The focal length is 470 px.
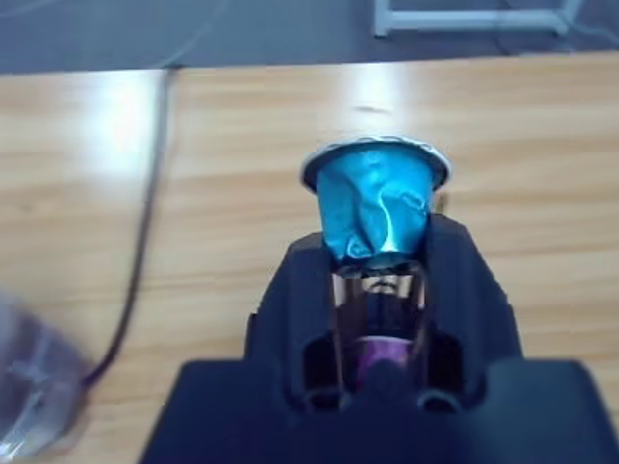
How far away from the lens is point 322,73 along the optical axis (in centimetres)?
55.1

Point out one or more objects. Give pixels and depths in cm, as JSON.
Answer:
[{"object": "blue capsule", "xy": [375, 201], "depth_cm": 10.6}]

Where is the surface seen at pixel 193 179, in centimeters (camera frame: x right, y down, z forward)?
(-11.0, -5.0, 48.1)

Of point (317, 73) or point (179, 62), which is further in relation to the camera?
point (179, 62)

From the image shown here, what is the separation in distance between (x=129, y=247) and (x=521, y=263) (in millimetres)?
352

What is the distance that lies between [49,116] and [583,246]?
1.822 feet

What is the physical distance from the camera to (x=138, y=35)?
6.061 ft

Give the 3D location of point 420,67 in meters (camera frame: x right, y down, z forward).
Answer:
(0.131, -0.195, 0.549)

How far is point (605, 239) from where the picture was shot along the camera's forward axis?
408 mm

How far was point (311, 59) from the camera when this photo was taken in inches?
68.79

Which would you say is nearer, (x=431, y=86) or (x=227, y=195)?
(x=227, y=195)

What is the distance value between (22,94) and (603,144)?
62.8cm

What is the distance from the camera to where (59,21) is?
191.7 centimetres

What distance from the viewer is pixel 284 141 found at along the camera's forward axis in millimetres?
500

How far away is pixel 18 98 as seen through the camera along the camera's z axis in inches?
21.93

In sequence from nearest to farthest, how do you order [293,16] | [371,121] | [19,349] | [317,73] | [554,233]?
[19,349] → [554,233] → [371,121] → [317,73] → [293,16]

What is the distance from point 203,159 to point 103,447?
0.269m

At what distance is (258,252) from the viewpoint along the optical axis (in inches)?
16.98
